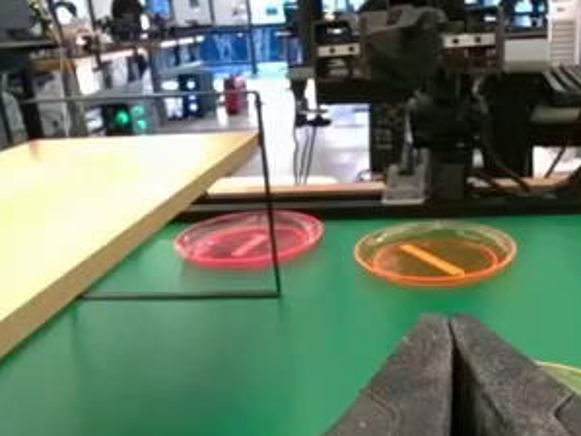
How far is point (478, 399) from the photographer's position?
0.08 meters

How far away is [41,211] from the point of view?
37.7cm

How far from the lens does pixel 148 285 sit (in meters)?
0.64

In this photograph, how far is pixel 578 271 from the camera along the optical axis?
0.55 m

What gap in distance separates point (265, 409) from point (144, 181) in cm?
16.4

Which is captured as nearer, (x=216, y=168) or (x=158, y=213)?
(x=158, y=213)

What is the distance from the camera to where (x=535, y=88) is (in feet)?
3.24

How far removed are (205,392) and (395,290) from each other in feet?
0.65

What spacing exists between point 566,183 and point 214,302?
0.43 m

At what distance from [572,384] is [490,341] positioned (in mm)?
343

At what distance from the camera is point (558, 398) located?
69 millimetres

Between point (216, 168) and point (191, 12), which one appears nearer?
point (216, 168)

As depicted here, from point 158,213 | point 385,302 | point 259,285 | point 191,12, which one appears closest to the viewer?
point 158,213

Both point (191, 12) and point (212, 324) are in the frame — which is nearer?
point (212, 324)

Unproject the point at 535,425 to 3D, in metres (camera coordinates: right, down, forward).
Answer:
(0.026, 0.022, 0.064)

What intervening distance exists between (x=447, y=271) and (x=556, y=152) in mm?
529

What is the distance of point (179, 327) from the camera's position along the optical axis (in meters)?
0.54

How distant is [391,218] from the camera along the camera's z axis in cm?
74.5

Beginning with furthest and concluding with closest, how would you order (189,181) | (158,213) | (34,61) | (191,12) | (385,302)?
(191,12)
(34,61)
(385,302)
(189,181)
(158,213)

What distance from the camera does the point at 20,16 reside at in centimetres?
414.6

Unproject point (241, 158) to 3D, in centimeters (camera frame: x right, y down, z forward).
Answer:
(-3.4, -4.3, 47.9)

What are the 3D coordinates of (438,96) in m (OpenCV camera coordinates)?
(0.165, -0.135, 0.687)

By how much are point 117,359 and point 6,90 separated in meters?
4.03
